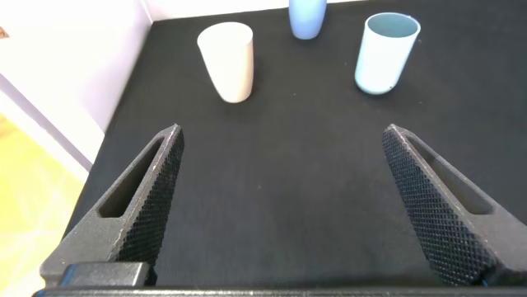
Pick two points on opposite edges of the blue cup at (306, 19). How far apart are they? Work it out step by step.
Physical size ≈ 6.3 cm
Edge pixels: (290, 19), (323, 19)
Apparent size = 323 - 290 = 33 px
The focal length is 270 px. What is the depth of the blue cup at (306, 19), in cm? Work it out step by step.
Depth = focal length × physical size / apparent size = 270 × 6.3 / 33 = 51.5 cm
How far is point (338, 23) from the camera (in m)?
0.57
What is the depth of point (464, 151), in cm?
34.1
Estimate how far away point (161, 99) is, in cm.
47.0
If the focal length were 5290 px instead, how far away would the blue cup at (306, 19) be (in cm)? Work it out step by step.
Depth = focal length × physical size / apparent size = 5290 × 6.3 / 33 = 1009.9 cm
